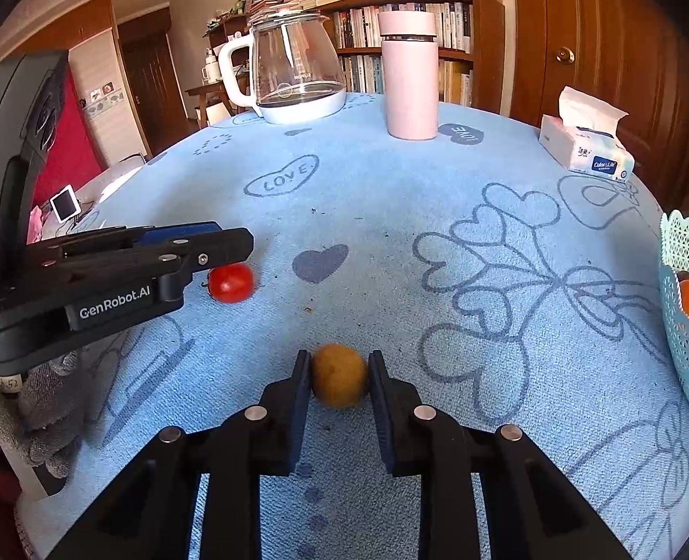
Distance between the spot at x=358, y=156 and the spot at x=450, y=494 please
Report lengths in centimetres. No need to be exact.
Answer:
About 29 centimetres apart.
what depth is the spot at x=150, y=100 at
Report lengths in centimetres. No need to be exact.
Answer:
It's about 309 centimetres away.
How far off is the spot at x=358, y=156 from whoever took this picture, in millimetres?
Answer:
It's about 278 millimetres away.
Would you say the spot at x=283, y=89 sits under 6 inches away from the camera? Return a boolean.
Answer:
False
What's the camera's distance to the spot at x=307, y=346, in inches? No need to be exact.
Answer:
Roughly 6 inches.
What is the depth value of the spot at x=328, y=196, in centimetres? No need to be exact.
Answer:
It's 23 centimetres away.
